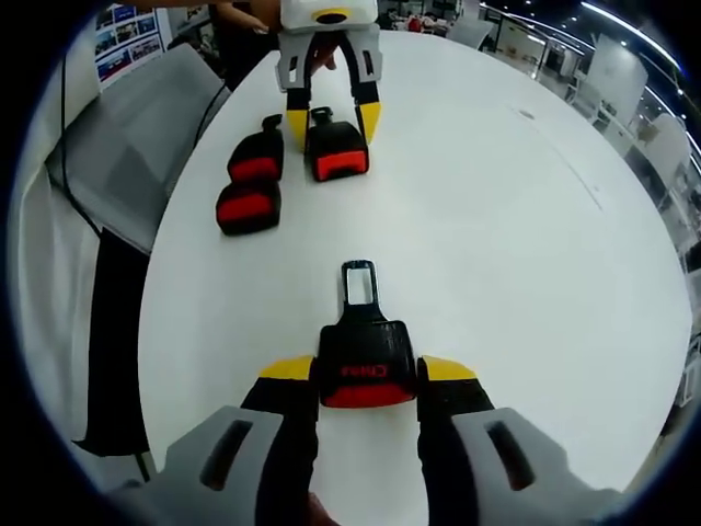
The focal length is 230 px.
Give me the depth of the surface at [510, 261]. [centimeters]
16.6 centimeters
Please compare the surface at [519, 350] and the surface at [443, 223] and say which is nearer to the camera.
The surface at [519, 350]
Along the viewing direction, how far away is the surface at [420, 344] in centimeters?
13.6 centimeters
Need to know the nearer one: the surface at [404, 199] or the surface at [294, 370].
The surface at [294, 370]
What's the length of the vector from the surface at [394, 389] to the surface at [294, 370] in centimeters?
5.1 centimeters
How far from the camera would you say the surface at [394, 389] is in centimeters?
10.4 centimeters
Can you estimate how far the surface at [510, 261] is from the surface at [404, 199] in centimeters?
10.8 centimeters
